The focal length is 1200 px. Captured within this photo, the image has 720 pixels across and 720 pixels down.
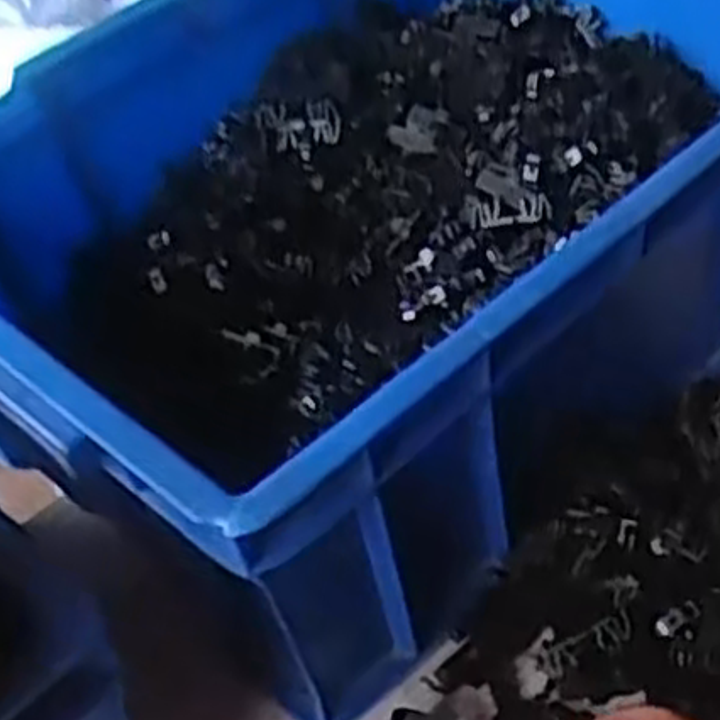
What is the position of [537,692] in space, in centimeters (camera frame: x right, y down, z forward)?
(6.1, 11.4, 40.1)

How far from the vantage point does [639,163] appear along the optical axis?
1.561 ft

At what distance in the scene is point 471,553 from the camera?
1.398 ft

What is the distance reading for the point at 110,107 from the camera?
0.547m

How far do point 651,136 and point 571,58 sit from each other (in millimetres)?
82

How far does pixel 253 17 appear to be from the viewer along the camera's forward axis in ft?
1.849

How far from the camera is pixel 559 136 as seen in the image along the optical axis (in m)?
0.487

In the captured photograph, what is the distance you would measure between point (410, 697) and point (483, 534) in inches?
2.50

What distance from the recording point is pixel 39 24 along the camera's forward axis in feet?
4.221

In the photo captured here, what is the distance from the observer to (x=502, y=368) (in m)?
0.371

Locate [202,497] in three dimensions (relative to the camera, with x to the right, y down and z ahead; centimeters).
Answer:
(-4.1, 3.7, 32.6)

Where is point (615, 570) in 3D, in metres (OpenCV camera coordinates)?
(0.093, 0.077, 0.427)

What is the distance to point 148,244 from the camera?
0.531 m

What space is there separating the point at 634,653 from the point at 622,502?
54mm

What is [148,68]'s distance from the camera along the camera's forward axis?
54.9cm
